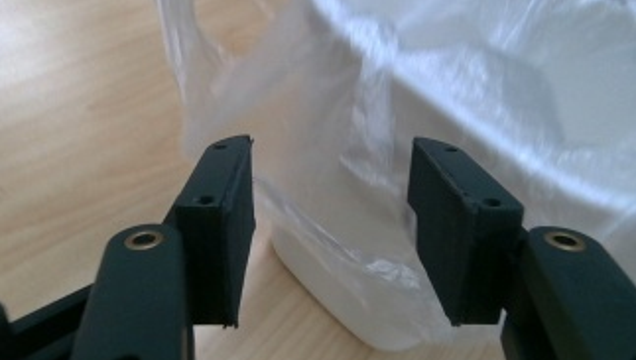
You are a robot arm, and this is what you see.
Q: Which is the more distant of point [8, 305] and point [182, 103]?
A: Point [182, 103]
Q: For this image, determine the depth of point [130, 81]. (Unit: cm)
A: Approx. 30.3 cm
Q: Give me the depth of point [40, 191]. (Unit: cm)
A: Approx. 23.6 cm
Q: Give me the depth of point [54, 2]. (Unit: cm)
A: Approx. 33.7 cm
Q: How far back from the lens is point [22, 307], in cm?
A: Approx. 19.8 cm
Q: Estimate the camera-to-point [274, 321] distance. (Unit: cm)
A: Approx. 22.2 cm
